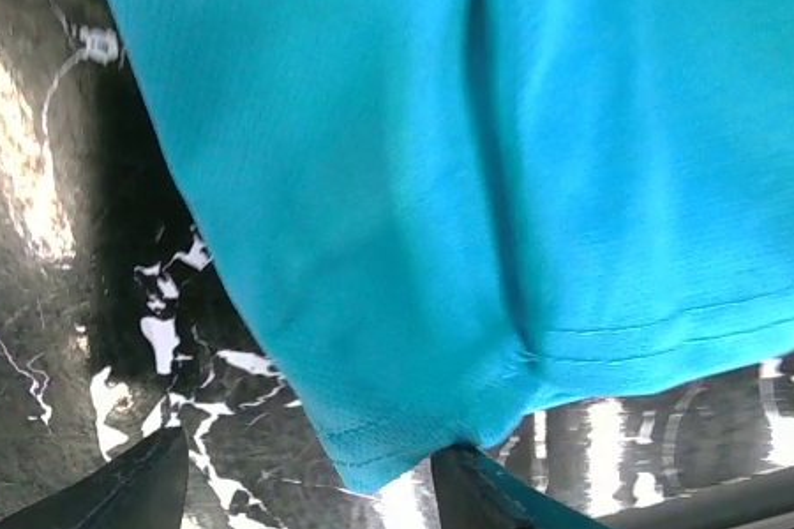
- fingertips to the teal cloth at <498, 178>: 68 mm.
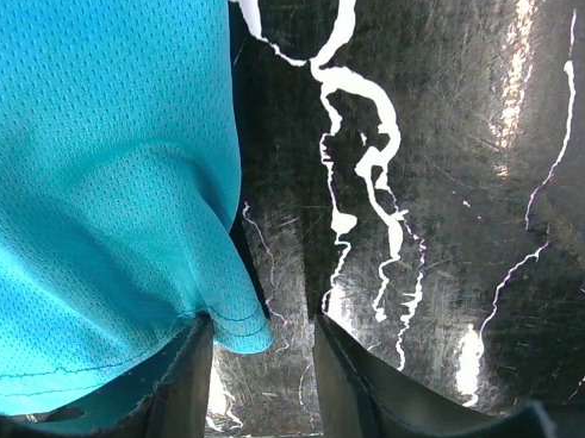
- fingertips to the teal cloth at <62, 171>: 75 mm.
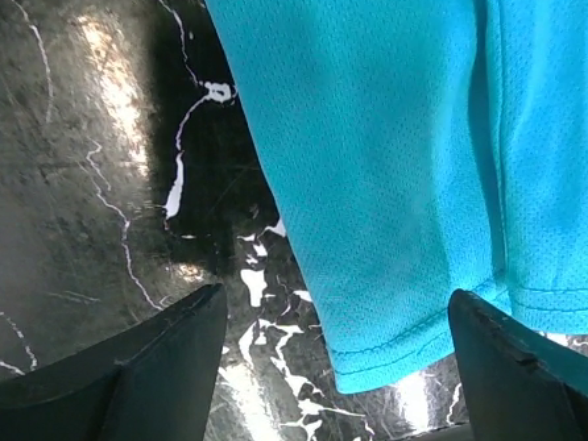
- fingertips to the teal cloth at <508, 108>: 70 mm.
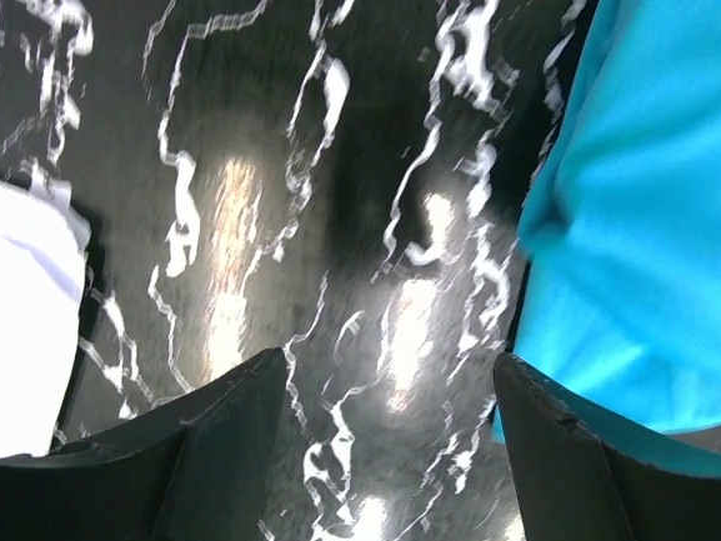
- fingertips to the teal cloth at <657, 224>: 107 mm.
